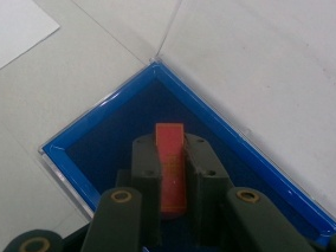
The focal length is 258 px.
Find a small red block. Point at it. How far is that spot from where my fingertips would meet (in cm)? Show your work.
Where the fingertips would meet: pixel (165, 156), depth ≈ 11.2 cm
Small red block: pixel (169, 162), depth ≈ 9.7 cm
Ahead = object depth - fingertip depth = 9.7 - 11.2 = -1.5 cm
Right of the fingertips ≈ 0.0 cm
Down from the fingertips ≈ 0.1 cm
Total distance = √(ahead² + right² + down²) = √((-1.5)² + 0.0² + 0.1²) = 1.5 cm
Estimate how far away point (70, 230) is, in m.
0.14
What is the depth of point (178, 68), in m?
0.17
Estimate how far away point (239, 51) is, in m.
0.17
